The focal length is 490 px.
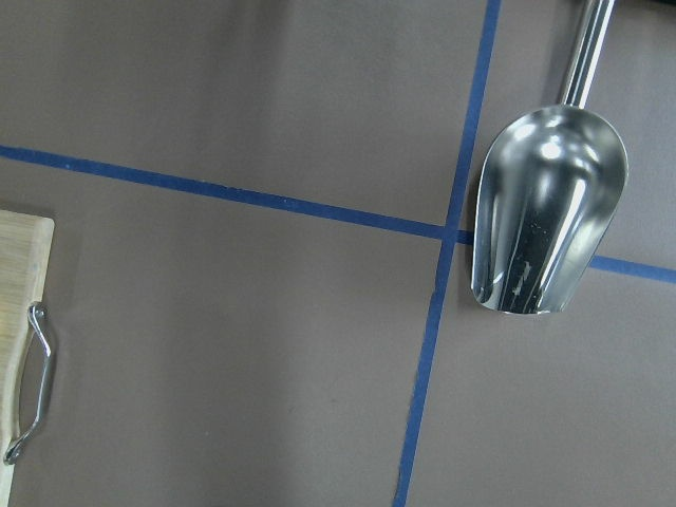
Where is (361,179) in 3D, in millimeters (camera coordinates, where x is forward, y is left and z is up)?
(365, -17, 54)

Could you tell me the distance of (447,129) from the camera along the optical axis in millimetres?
365

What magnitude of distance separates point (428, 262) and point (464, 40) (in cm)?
16.8

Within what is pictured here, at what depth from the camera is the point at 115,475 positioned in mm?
365

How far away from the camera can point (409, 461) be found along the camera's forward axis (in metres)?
0.369

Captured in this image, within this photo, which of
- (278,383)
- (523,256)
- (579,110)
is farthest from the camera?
(278,383)

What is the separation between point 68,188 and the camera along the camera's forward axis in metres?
0.360

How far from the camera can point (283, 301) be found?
0.365m

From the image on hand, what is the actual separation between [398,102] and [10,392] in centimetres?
35.2

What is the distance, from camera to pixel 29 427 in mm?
361

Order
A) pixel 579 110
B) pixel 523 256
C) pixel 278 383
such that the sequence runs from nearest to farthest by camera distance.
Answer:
pixel 579 110
pixel 523 256
pixel 278 383

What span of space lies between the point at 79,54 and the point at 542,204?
35.1 centimetres

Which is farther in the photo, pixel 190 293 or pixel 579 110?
pixel 190 293

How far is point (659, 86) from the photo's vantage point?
367 mm

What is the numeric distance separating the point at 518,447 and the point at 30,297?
14.77 inches

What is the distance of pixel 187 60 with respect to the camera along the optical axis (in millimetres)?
361

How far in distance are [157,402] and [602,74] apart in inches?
16.31

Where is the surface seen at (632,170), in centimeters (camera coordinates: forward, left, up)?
(36.7, -22.1, 6.1)

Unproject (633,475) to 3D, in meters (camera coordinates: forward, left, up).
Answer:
(0.372, -0.225, -0.172)

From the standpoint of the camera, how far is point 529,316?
369 mm

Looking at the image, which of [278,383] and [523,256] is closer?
[523,256]

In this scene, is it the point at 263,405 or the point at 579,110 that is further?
the point at 263,405

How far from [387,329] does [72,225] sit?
0.807 feet
